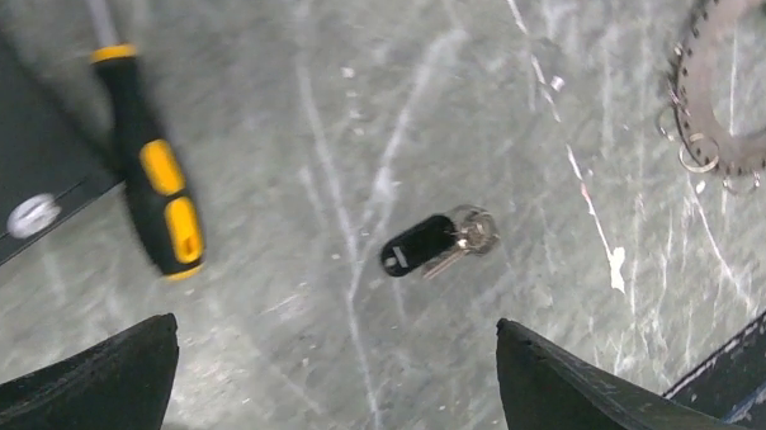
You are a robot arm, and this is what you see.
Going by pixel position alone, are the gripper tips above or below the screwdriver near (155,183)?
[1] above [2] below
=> 2
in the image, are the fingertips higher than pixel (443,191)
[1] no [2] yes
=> 1
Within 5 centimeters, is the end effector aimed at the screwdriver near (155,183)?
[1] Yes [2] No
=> 2
